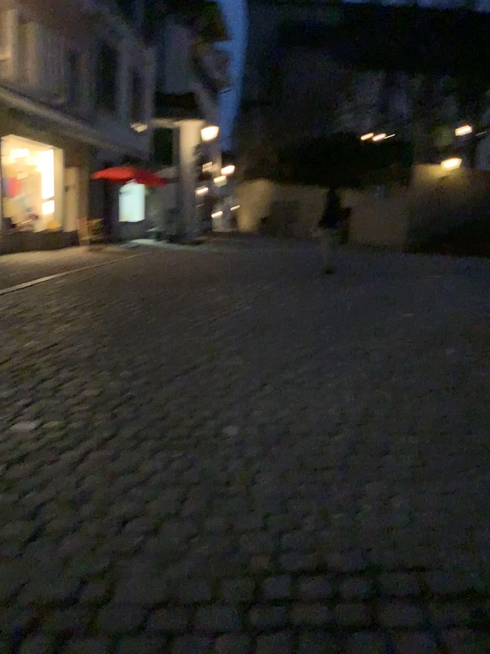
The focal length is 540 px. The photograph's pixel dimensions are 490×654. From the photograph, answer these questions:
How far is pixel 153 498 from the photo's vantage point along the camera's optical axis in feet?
7.74

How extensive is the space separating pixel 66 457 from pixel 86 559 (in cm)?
86

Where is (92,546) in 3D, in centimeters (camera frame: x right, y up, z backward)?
(-57, -85, -204)

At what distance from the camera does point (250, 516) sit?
221 centimetres

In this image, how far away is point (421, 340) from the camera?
16.1ft

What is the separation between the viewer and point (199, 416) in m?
3.23

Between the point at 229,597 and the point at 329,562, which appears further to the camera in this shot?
the point at 329,562

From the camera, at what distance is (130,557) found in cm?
198

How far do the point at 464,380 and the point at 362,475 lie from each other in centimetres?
164

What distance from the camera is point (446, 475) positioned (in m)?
2.52

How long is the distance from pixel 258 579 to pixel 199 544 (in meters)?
0.29

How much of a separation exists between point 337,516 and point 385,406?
50.2 inches

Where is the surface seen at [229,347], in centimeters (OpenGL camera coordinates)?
(-12, -24, -471)

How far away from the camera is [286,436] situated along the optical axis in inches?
115

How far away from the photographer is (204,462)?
2.67 meters

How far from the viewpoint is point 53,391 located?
371 centimetres

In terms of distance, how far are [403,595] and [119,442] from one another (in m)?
1.66

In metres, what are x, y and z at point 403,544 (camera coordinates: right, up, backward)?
(0.59, -0.84, -2.02)

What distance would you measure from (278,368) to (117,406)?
4.21 ft
